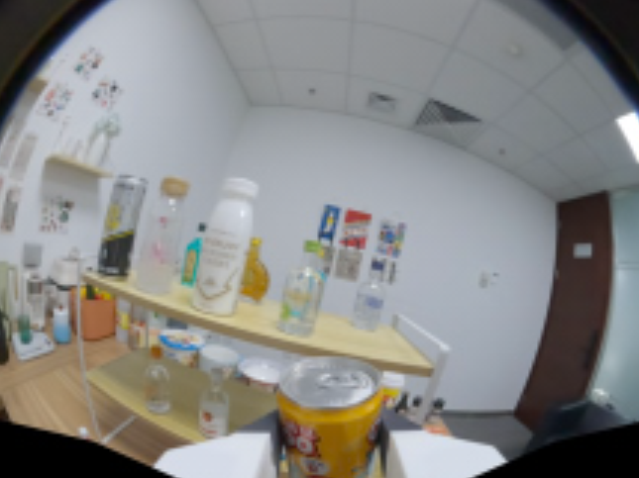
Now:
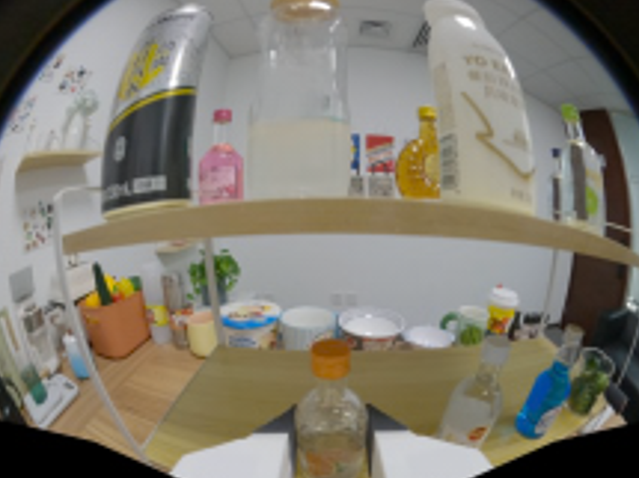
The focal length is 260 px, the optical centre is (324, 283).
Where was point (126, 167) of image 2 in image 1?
[106, 261]
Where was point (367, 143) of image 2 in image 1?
[346, 217]
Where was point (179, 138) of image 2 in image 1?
[124, 254]
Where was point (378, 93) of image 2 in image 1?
[369, 170]
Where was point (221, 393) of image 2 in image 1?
[132, 367]
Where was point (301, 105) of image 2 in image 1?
[149, 261]
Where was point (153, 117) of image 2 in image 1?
[115, 244]
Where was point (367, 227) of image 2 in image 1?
[147, 307]
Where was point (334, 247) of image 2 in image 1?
hidden
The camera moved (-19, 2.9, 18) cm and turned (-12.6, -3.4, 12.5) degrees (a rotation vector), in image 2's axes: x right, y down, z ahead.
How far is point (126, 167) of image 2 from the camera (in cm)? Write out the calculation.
In image 1: (106, 261)
Lens distortion: too large to triangulate
Depth ≈ 8.2 cm
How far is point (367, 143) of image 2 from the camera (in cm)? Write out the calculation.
In image 1: (346, 217)
Lens distortion: too large to triangulate
Depth ≈ 169.9 cm
